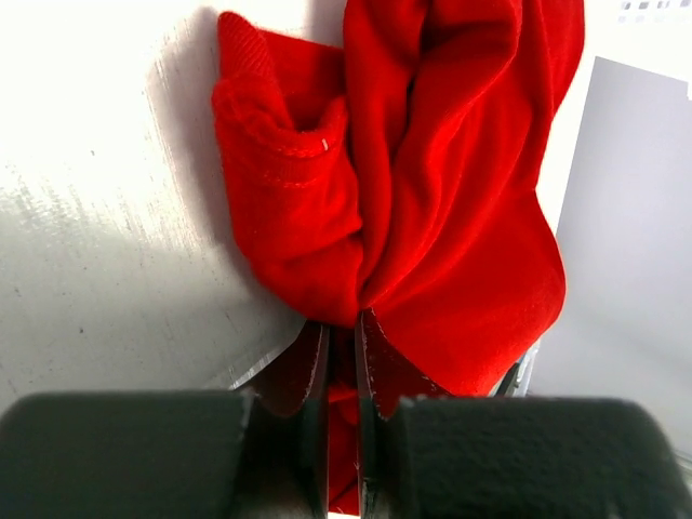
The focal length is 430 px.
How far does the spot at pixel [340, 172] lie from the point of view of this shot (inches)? 4 in
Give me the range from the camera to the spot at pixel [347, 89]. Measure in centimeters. 12 cm
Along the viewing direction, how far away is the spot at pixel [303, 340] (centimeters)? 11 cm
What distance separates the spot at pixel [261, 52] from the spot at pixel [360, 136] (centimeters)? 4 cm
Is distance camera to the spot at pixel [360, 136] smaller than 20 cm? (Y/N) Y
